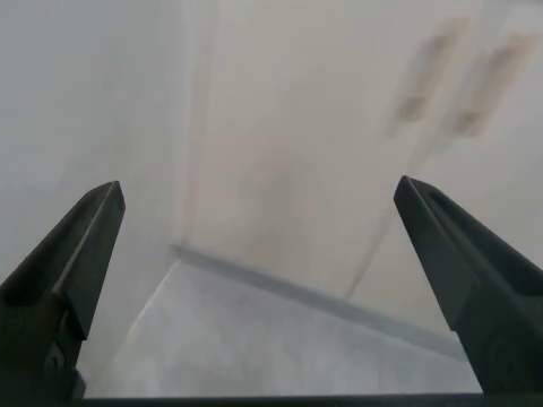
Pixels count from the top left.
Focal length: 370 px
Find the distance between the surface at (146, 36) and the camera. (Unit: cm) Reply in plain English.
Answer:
In this image, the depth of the surface at (146, 36) is roughly 51.6 cm.
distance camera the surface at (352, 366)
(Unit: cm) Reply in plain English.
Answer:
The z-distance from the camera to the surface at (352, 366) is 85.4 cm.
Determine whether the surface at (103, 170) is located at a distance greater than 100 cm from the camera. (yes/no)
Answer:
No
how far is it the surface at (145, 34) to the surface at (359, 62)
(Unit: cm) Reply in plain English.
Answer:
The distance from the surface at (145, 34) to the surface at (359, 62) is 32.6 cm.
